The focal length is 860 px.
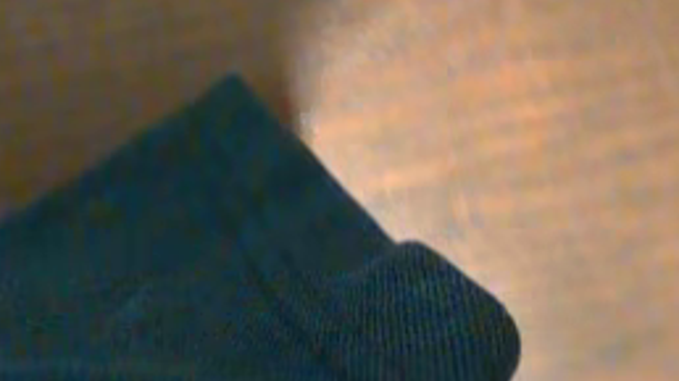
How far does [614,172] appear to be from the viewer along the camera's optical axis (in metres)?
0.222

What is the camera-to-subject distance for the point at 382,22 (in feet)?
0.725

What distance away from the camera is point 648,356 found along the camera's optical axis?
0.751 feet

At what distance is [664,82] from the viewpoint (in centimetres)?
21.8

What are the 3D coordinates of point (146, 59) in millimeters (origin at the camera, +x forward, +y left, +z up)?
(227, 49, 34)

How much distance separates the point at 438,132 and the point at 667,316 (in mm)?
81

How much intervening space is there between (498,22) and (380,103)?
0.037 meters

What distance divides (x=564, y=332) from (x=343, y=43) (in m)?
0.098

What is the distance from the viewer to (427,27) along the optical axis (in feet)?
0.723

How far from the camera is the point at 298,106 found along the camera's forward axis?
0.737 feet

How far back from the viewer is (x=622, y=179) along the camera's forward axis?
222 millimetres

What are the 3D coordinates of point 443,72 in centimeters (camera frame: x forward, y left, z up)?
(22.2, -2.8, 3.1)

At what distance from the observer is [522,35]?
0.219 m

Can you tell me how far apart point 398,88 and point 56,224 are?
0.311 ft

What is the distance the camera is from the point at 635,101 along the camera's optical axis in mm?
219

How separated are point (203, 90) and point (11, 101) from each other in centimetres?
4.9

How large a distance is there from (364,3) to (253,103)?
0.126 ft

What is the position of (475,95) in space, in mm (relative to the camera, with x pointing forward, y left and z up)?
(222, -36, 25)
